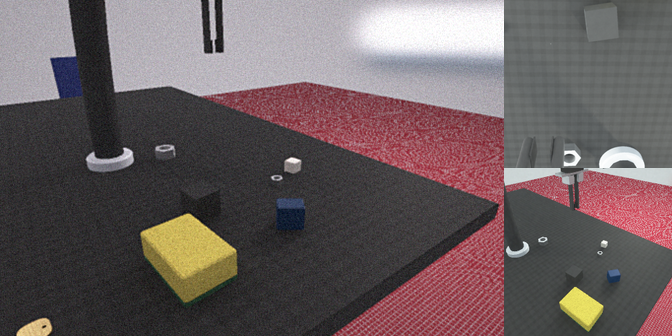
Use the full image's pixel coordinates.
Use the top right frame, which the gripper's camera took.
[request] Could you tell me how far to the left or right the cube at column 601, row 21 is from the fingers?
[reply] Roughly 5.9 centimetres to the right.
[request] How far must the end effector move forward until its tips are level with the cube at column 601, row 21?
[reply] 18.6 centimetres in the pointing direction.
